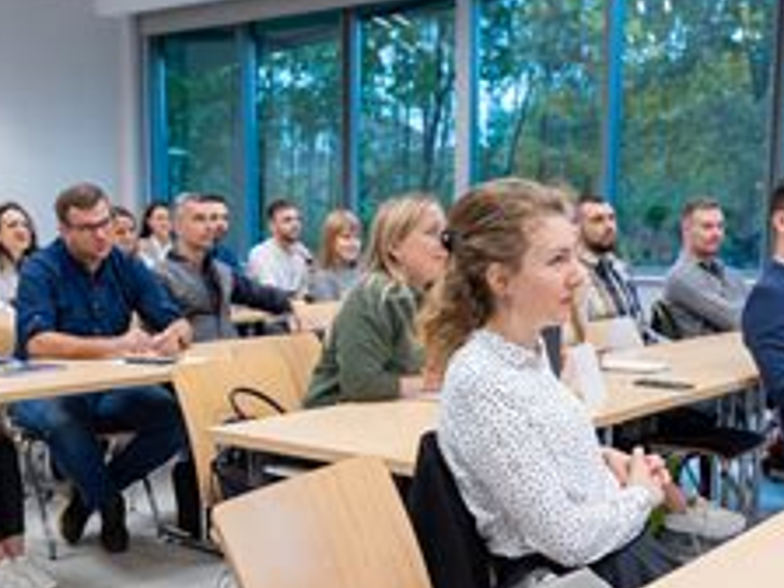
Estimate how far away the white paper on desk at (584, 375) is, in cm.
278.5
